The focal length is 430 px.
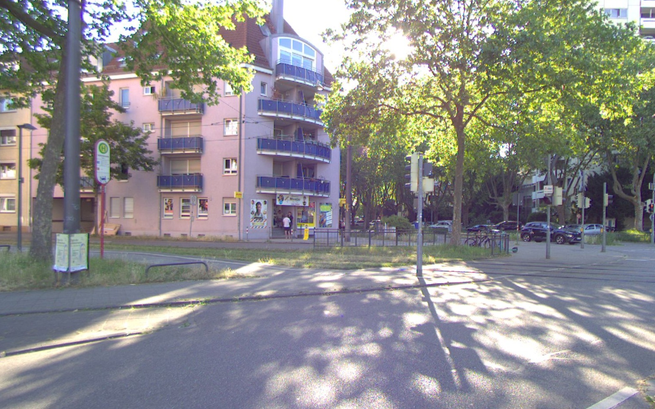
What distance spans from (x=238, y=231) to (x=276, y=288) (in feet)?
73.1

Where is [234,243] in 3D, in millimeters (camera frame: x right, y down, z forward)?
(-4878, 2013, 22918)

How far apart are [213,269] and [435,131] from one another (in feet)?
54.8

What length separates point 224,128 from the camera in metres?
31.9

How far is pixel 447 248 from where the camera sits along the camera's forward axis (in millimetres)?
19496

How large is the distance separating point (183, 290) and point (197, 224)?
78.4 feet

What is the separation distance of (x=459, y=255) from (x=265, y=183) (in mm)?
17999

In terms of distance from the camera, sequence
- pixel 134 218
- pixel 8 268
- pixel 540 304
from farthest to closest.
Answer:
pixel 134 218 > pixel 8 268 > pixel 540 304

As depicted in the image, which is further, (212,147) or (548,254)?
(212,147)

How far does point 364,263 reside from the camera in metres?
14.7

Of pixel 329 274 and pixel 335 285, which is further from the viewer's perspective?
pixel 329 274

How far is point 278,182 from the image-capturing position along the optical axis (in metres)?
32.3

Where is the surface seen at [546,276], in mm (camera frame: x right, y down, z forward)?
(6183, 1959, 11658)

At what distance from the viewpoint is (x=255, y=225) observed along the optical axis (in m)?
31.8

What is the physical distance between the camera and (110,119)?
115ft

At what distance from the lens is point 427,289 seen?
961cm

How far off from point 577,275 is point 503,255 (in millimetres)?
6219

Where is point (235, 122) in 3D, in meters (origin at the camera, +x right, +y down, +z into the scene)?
(-6.53, -5.65, 31.43)

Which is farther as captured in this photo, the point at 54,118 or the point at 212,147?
the point at 212,147

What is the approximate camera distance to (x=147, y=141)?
33909 millimetres

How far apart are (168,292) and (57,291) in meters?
2.34

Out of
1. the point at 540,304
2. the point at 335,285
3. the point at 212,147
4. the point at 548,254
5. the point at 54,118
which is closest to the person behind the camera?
the point at 540,304

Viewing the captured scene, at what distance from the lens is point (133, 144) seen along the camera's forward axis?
98.7 ft
